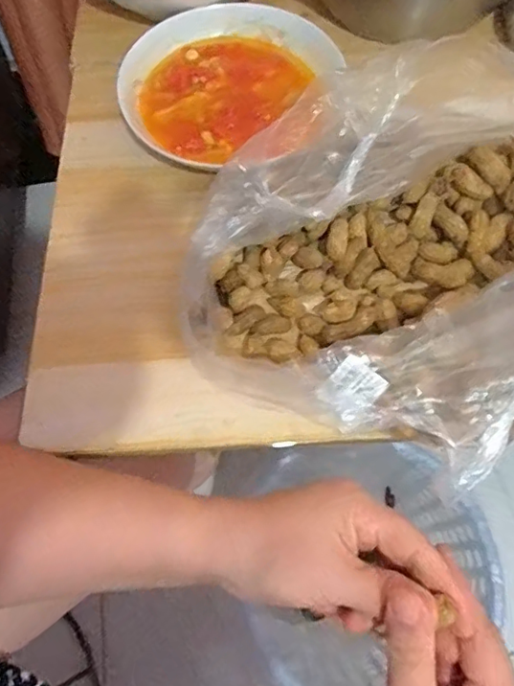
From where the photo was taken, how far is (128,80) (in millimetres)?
415

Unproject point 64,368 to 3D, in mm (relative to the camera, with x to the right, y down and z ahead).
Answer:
(-127, 15, 356)

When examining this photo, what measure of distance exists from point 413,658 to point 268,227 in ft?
0.78

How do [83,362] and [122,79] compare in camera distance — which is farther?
[122,79]

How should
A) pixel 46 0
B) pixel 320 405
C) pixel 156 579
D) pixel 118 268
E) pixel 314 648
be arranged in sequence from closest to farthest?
pixel 156 579
pixel 320 405
pixel 118 268
pixel 314 648
pixel 46 0

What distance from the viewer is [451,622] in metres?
0.29

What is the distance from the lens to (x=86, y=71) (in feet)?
1.51

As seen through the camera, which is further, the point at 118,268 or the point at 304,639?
the point at 304,639

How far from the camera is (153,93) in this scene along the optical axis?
1.385 feet

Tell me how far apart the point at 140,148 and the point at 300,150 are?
152mm

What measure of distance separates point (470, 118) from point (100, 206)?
0.894 feet

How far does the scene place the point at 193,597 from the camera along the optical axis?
2.554 feet

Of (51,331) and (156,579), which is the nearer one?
(156,579)

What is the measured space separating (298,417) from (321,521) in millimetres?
66

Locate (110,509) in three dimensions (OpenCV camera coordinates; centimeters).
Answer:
(-7.9, 8.6, 30.3)

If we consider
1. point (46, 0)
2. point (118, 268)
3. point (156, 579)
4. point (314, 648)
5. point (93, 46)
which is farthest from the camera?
point (46, 0)

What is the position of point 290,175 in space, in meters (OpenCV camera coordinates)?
(0.022, -0.112, 0.345)

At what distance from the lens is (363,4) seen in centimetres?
46.1

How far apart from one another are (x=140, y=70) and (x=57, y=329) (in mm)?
233

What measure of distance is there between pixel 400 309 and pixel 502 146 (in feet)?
0.47

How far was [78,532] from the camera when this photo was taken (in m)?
0.30

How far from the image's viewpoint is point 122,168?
1.371 feet

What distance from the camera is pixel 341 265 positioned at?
0.36m
